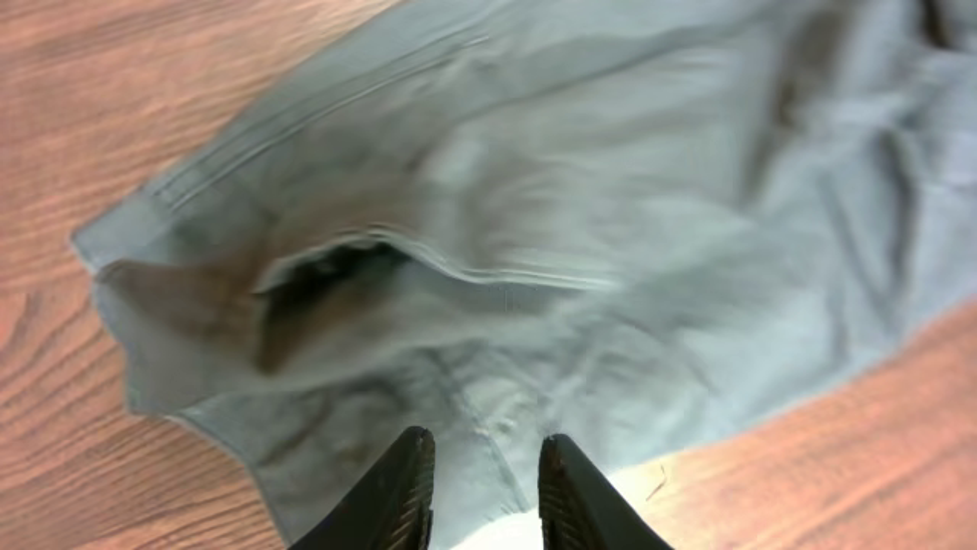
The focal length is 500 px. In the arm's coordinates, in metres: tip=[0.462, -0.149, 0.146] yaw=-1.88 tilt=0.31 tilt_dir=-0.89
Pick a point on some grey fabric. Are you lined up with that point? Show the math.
Grey fabric: pixel (660, 177)
Where the gripper would land: (435, 287)
Gap right in the picture ≈ 0.113 m
Gap up in the picture ≈ 0.052 m
Picture right, in the arm's axes = (cos(yaw), sin(yaw)) = (cos(-1.88), sin(-1.88)) = (-0.304, -0.953)
Picture up, in the arm's axes = (-sin(yaw), cos(yaw)) = (0.953, -0.304)
Move = gap right × picture right + gap up × picture up = 0.113 × (-0.304, -0.953) + 0.052 × (0.953, -0.304) = (0.015, -0.123) m
Target = tip + move = (0.462, -0.149) + (0.015, -0.123) = (0.477, -0.272) m
Length of the move = √(0.015² + (-0.123)²) = 0.124 m
Lined up (within 0.02 m)? 0.124 ≥ 0.02, so no
